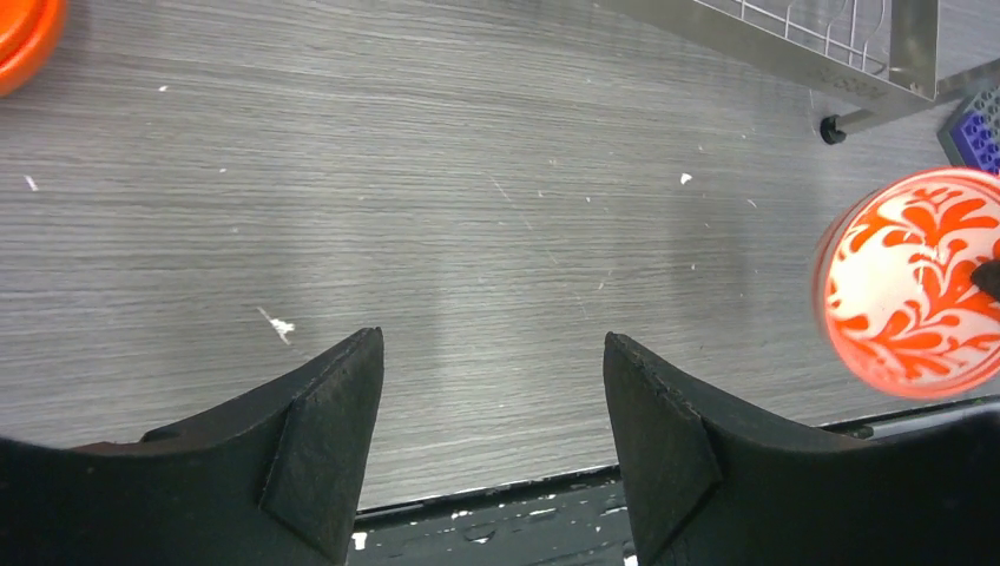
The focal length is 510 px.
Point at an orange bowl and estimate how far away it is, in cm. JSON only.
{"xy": [907, 318], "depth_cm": 26.8}
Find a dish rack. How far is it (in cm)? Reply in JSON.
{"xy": [852, 47], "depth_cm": 43.0}
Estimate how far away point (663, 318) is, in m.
0.347
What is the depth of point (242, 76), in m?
0.255
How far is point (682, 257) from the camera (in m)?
0.355
